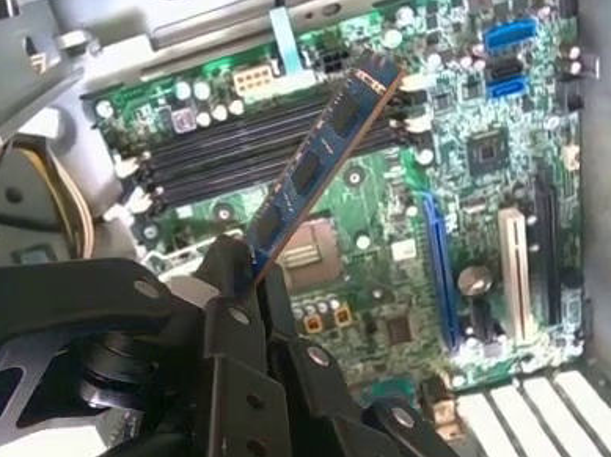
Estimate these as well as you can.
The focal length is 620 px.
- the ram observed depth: 137 millimeters
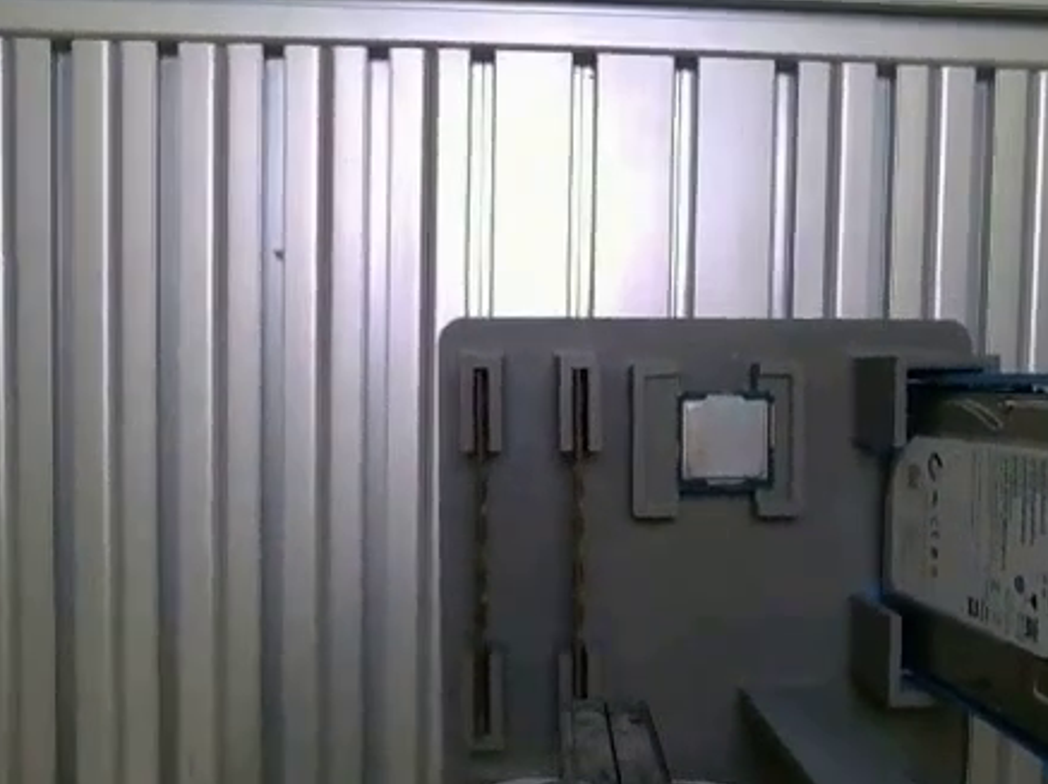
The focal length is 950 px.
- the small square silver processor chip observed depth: 353 millimeters
